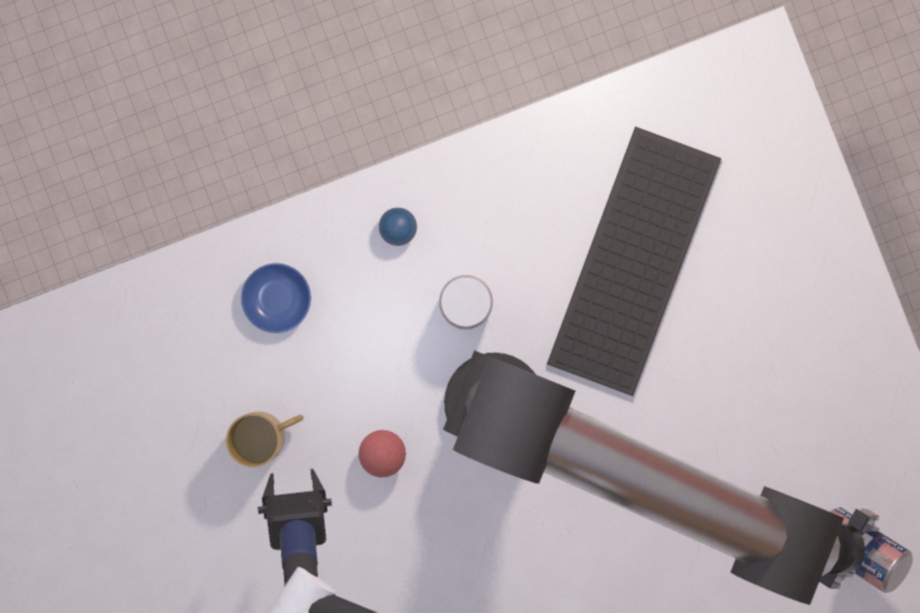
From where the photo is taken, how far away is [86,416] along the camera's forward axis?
9.506 ft

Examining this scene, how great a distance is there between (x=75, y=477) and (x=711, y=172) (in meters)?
0.993

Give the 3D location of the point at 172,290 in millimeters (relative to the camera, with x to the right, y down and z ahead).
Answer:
(-405, -22, 2901)

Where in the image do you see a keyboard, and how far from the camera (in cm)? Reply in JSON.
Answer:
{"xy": [633, 261], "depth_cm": 288.7}

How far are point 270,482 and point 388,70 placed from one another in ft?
4.339

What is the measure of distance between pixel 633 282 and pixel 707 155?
206 mm

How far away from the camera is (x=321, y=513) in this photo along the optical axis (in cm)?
262.7

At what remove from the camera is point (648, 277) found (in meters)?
2.883

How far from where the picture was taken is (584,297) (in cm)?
288.3

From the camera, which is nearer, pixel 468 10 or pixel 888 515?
pixel 888 515

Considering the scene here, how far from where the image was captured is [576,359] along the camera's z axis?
2881 mm

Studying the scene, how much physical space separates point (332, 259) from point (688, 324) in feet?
1.677

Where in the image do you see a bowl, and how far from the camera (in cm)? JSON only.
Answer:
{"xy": [276, 298], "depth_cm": 289.6}

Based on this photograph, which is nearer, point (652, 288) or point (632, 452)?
point (632, 452)

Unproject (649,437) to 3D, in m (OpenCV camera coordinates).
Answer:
(0.267, 0.184, 2.896)

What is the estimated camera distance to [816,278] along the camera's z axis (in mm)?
2900

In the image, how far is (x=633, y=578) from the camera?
289.2 cm

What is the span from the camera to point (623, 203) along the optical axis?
288.5 cm

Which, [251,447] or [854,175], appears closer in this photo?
[251,447]
